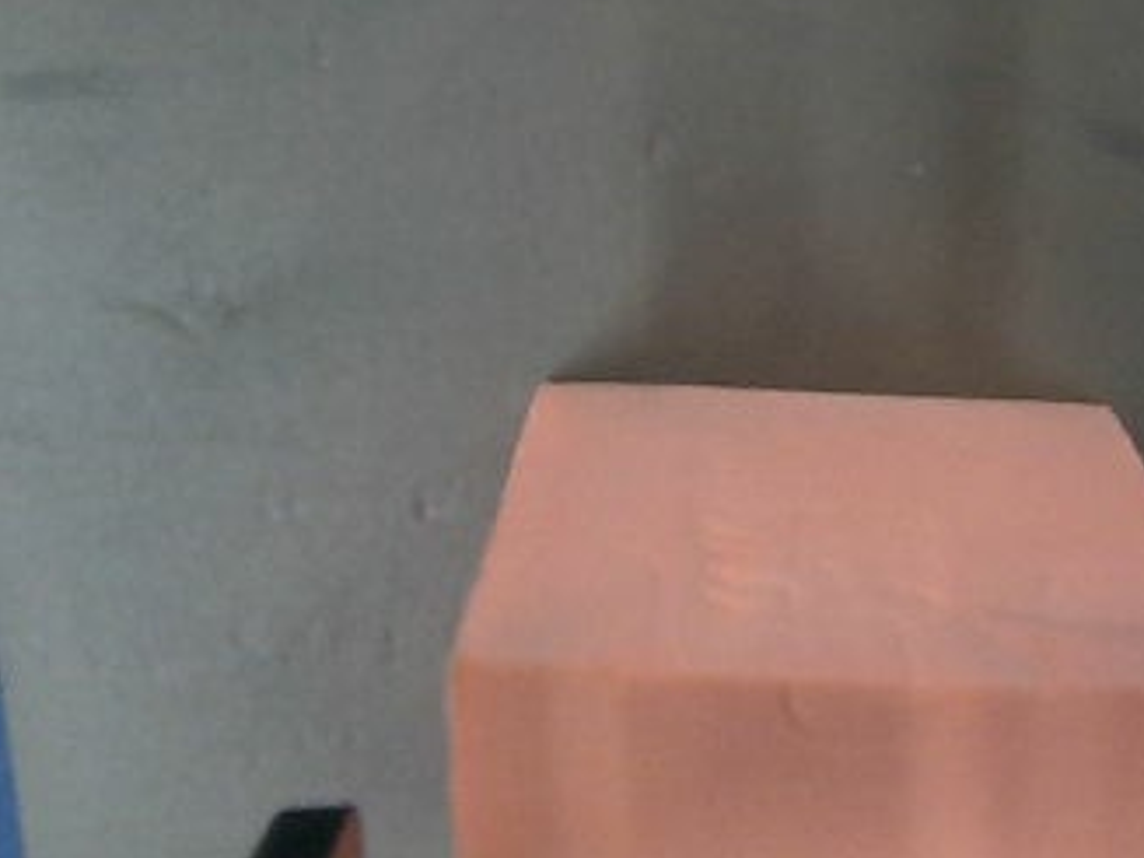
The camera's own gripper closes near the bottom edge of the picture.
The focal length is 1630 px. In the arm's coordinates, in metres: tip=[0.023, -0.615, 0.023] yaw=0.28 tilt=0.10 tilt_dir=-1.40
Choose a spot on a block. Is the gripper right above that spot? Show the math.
Block: at (865, 702)
Going straight down, the gripper lands at: (848, 836)
Offset right in the picture ≈ 0.000 m
Offset up in the picture ≈ 0.031 m
Picture right, in the arm's axes = (cos(yaw), sin(yaw)) = (cos(0.28), sin(0.28)) = (0.961, 0.276)
Picture up, in the arm's axes = (-sin(yaw), cos(yaw)) = (-0.276, 0.961)
Move = offset right × picture right + offset up × picture up = 0.000 × (0.961, 0.276) + 0.031 × (-0.276, 0.961) = (-0.009, 0.030) m
Target = tip + move = (0.023, -0.615) + (-0.009, 0.030) = (0.014, -0.585) m
Length of the move = √((-0.009)² + 0.030²) = 0.031 m
Lined up (within 0.02 m)? 0.031 ≥ 0.02, so no
